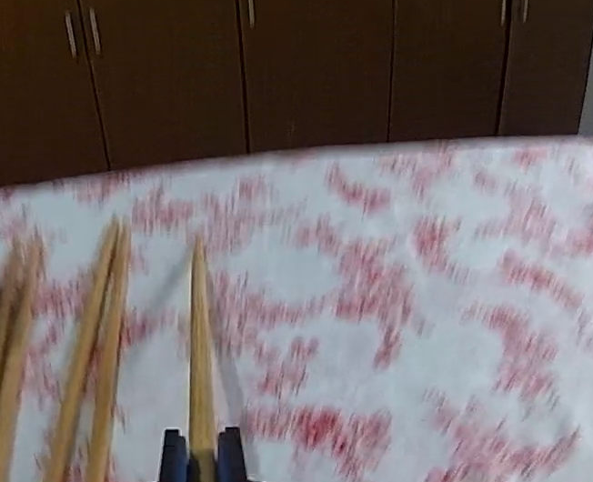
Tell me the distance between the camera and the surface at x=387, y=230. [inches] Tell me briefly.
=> 13 inches from the camera.
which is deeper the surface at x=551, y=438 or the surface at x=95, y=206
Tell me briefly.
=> The more distant is the surface at x=95, y=206.
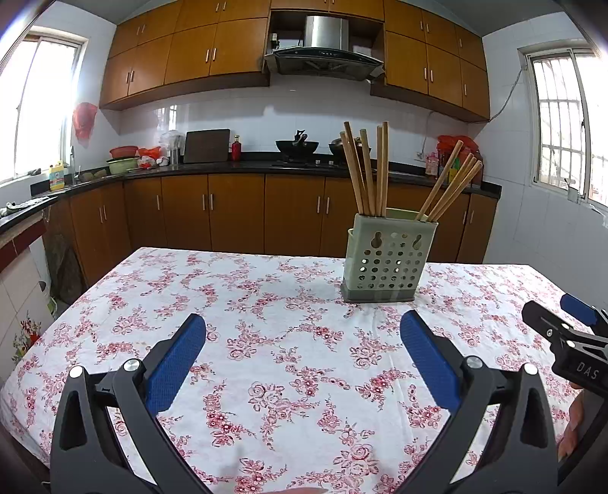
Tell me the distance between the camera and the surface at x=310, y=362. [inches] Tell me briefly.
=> 10 inches from the camera.
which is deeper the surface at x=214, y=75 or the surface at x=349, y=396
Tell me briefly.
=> The more distant is the surface at x=214, y=75.
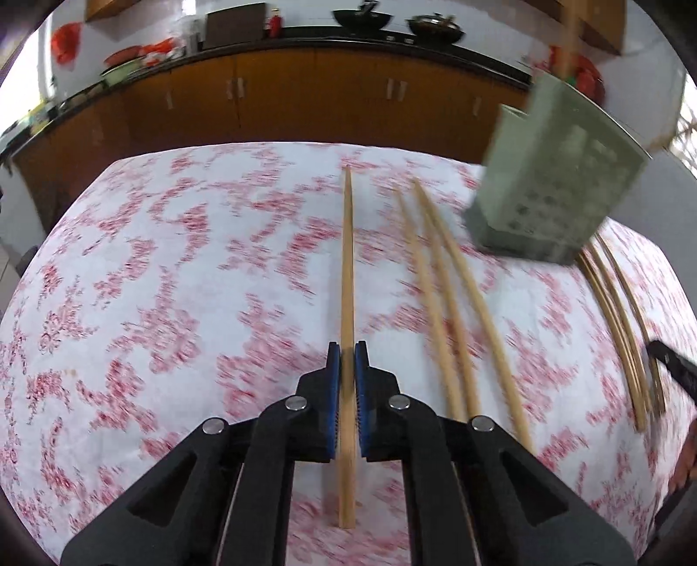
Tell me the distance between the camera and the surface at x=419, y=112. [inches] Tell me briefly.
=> 42 inches from the camera.
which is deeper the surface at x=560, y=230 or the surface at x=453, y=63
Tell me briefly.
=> The more distant is the surface at x=453, y=63.
